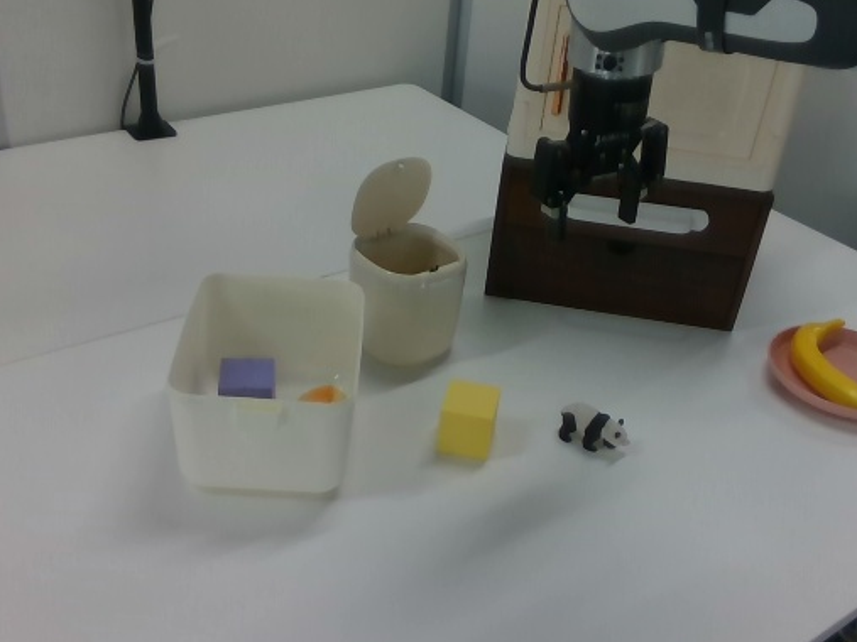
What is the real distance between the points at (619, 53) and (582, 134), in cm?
8.8
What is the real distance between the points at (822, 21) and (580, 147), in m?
0.328
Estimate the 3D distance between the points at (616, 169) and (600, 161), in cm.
3.3
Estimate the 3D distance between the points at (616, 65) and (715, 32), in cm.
19.8
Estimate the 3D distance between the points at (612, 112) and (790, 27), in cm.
27.1
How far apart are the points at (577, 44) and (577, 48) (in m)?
0.003
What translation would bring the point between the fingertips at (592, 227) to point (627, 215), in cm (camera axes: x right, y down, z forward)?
3.8, -1.3, 1.3
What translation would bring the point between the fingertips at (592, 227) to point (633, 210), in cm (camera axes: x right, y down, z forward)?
4.2, -1.8, 0.4
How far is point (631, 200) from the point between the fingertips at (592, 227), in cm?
4.9
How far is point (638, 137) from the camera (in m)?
0.999
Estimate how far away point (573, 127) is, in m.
0.970
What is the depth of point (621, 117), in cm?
94.3
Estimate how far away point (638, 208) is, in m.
1.047
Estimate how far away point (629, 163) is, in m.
1.002
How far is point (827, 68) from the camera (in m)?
0.684
